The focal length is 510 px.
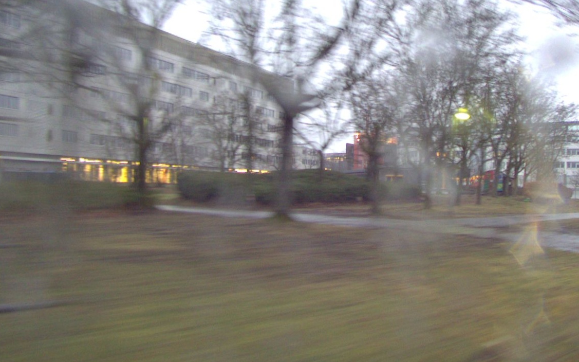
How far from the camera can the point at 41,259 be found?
7969 millimetres

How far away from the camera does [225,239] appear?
11.1m

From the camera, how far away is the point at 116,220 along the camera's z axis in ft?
50.0

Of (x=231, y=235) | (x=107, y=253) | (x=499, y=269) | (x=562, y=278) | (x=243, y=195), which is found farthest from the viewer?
(x=243, y=195)

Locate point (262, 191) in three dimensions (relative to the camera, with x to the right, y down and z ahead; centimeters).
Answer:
(-126, 47, 2446)

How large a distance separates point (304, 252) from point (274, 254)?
2.11 ft

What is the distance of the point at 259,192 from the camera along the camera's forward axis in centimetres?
2451

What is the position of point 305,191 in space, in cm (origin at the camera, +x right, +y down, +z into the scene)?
(95, 53, 2822)

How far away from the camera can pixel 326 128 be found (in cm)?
3239

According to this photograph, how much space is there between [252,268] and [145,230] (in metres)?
5.92

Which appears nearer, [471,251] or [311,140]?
[471,251]

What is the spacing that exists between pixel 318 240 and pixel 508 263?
13.4ft

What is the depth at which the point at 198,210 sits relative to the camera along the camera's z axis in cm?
2119

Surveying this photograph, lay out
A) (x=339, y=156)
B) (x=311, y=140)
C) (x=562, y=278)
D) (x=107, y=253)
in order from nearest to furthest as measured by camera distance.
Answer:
(x=562, y=278), (x=107, y=253), (x=311, y=140), (x=339, y=156)

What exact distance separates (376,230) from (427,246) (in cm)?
319

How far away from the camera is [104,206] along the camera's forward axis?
1741cm

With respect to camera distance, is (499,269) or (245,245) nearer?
(499,269)

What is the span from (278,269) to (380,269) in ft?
5.09

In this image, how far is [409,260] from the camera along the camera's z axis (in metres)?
8.57

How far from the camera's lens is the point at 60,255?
821cm

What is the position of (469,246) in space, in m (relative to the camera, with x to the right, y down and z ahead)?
(3.85, 1.35, 10.67)

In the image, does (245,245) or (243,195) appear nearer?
(245,245)

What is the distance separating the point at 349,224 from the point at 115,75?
10.9 metres
